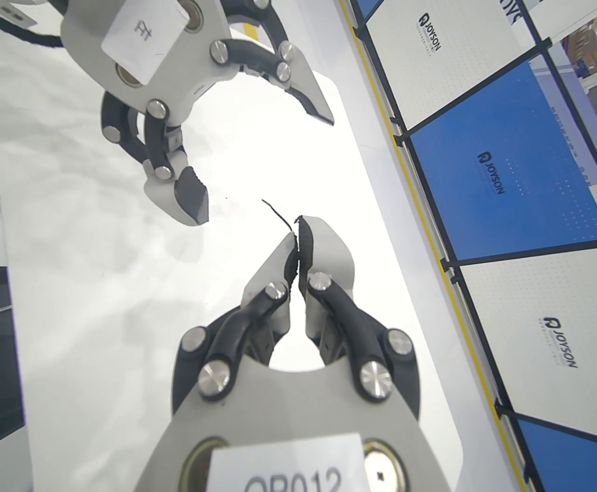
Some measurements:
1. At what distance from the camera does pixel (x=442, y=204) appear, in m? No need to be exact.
2.07 m.
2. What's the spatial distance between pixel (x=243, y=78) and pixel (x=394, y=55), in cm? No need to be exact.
264 cm.
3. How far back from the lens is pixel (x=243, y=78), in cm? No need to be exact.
38 cm.
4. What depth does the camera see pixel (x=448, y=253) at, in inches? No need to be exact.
82 in.
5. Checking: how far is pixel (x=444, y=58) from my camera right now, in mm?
1892 mm.
